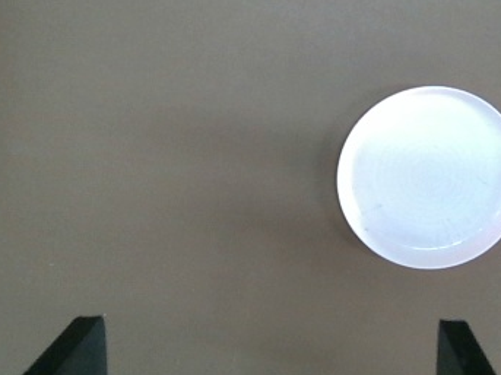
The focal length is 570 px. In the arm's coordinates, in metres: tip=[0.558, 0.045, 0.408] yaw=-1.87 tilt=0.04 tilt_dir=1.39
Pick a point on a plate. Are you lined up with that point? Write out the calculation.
Plate: at (433, 162)
Where the gripper would land: (317, 137)
Gap right in the image ≈ 0.116 m
Gap up in the image ≈ -0.026 m
Image right, in the arm's axes = (cos(yaw), sin(yaw)) = (cos(-1.87), sin(-1.87)) = (-0.295, -0.956)
Image up, in the arm's axes = (-sin(yaw), cos(yaw)) = (0.956, -0.295)
Move = gap right × image right + gap up × image up = 0.116 × (-0.295, -0.956) + (-0.026) × (0.956, -0.295) = (-0.059, -0.103) m
Goal = tip + move = (0.558, 0.045) + (-0.059, -0.103) = (0.499, -0.058) m
Length of the move = √((-0.059)² + (-0.103)²) = 0.119 m
Lined up (within 0.02 m)? 0.119 ≥ 0.02, so no
